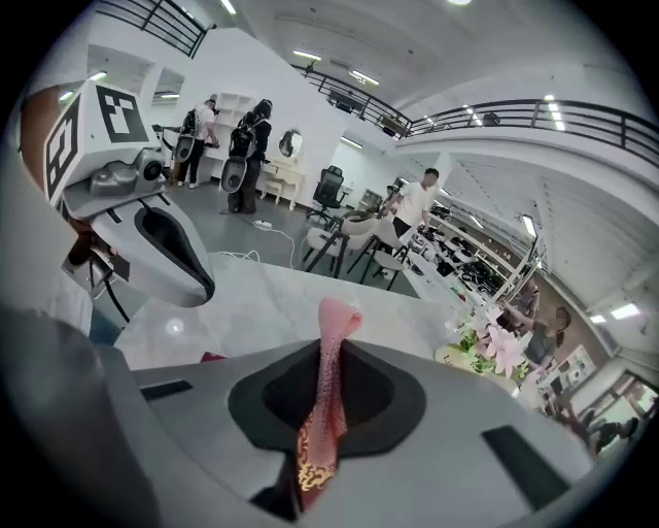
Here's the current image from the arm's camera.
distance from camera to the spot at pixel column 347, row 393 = 0.08 m
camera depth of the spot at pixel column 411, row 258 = 2.86 m
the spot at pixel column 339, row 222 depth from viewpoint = 1.59 m
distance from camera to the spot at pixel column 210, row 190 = 2.39 m
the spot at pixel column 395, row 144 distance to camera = 3.82 m
